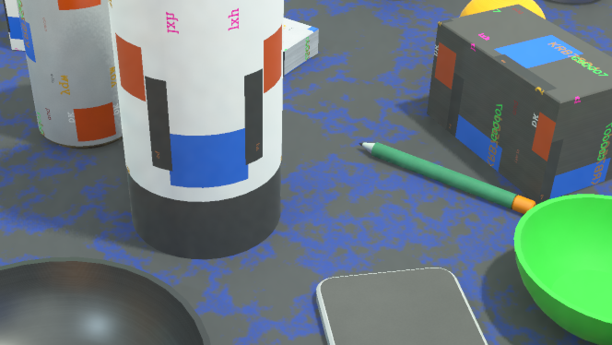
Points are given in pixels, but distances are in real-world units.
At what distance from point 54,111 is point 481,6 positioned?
31.0 cm

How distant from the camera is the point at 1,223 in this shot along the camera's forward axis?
1.604ft

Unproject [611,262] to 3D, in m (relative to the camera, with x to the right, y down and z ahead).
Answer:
(0.166, 0.049, 0.465)

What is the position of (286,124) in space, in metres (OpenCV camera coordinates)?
(-0.014, -0.033, 0.586)

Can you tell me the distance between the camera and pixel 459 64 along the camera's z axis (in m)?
0.55

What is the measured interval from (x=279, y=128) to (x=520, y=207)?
155 millimetres

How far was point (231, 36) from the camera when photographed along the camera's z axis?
396mm

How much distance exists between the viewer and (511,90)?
0.51 meters

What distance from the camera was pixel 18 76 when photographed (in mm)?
631

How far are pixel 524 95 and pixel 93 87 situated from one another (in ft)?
0.86

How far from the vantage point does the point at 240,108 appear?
420 millimetres

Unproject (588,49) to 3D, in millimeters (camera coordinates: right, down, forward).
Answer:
(177, -77, 531)

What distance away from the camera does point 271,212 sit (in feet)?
1.57

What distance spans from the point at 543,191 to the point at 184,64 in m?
0.24

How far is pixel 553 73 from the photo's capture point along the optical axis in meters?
0.50

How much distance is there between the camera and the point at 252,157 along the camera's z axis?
0.44m
